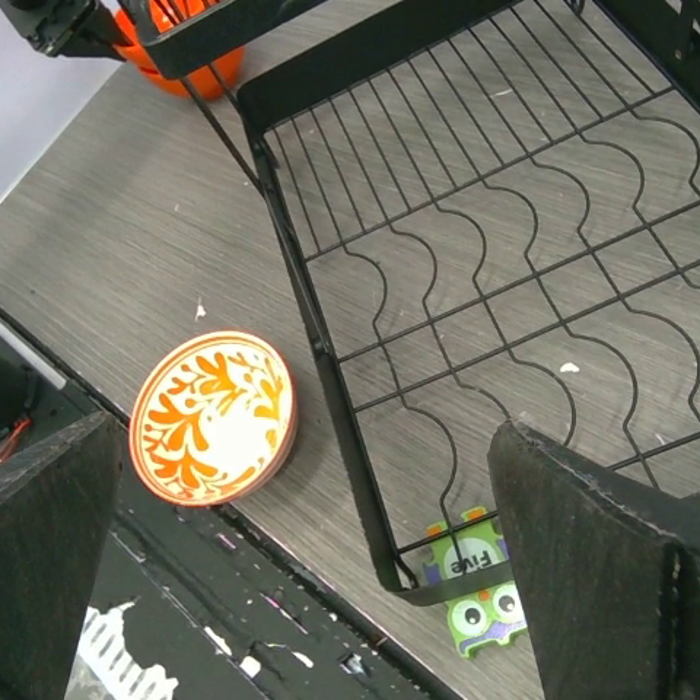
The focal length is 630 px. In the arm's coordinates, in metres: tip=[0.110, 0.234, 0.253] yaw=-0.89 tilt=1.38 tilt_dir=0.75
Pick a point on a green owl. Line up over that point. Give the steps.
Green owl: at (484, 613)
Spot straight below the gripper: (462, 577)
Offset right in the image ≈ 0.009 m
Offset up in the image ≈ -0.018 m
Image right, in the arm's axes = (cos(yaw), sin(yaw)) = (cos(-0.89), sin(-0.89)) = (0.629, -0.777)
Image up, in the arm's axes = (-sin(yaw), cos(yaw)) = (0.777, 0.629)
Move = offset right * image right + offset up * image up = 0.009 * (0.629, -0.777) + (-0.018) * (0.777, 0.629) = (-0.008, -0.018) m
Goal = tip + move = (0.110, 0.234) + (-0.008, -0.018) = (0.102, 0.216) m
Distance to move = sqrt((-0.008)^2 + (-0.018)^2) = 0.01970 m
Lined up before the move (within 0.02 m)? 0.01970 < 0.02, so yes
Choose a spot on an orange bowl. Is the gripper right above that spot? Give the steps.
Orange bowl: at (213, 416)
Spot straight below the gripper: (462, 577)
Offset right in the image ≈ -0.160 m
Offset up in the image ≈ 0.118 m
Image right, in the arm's axes = (cos(yaw), sin(yaw)) = (cos(-0.89), sin(-0.89)) = (0.629, -0.777)
Image up, in the arm's axes = (-sin(yaw), cos(yaw)) = (0.777, 0.629)
Move = offset right * image right + offset up * image up = -0.160 * (0.629, -0.777) + 0.118 * (0.777, 0.629) = (-0.009, 0.199) m
Goal = tip + move = (0.110, 0.234) + (-0.009, 0.199) = (0.101, 0.433) m
Distance to move = sqrt((-0.009)^2 + 0.199^2) = 0.199 m
Lined up (within 0.02 m)? 0.199 >= 0.02, so no
